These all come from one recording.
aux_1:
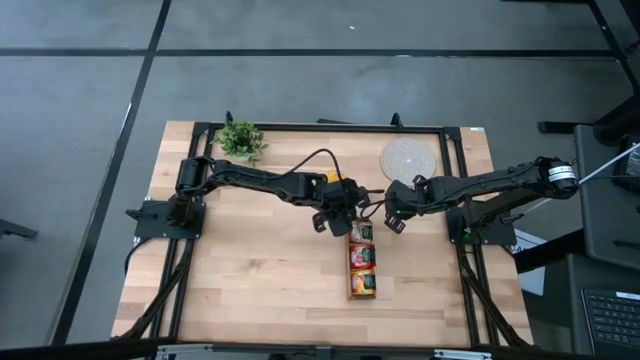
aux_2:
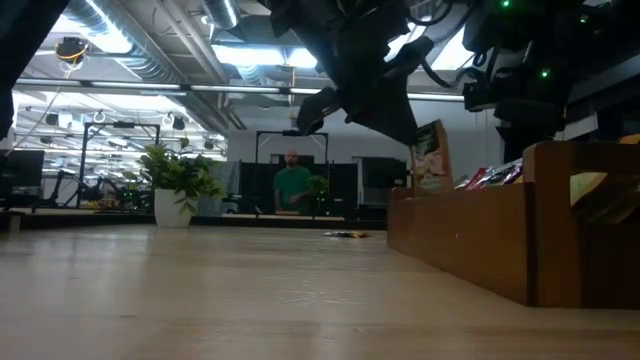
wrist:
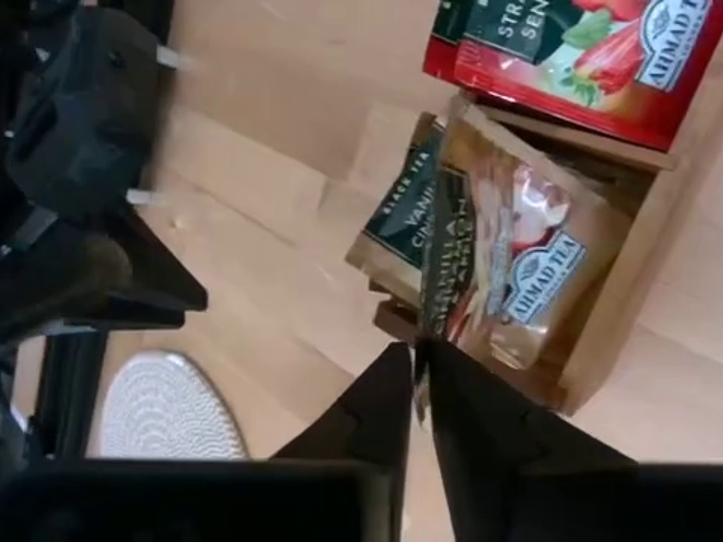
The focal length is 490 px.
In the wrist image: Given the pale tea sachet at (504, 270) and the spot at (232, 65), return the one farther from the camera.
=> The spot at (232, 65)
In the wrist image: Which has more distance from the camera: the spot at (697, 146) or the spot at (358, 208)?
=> The spot at (358, 208)
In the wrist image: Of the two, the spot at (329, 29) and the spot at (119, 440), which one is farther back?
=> The spot at (119, 440)
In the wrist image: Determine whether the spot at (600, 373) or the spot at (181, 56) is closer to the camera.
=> The spot at (600, 373)
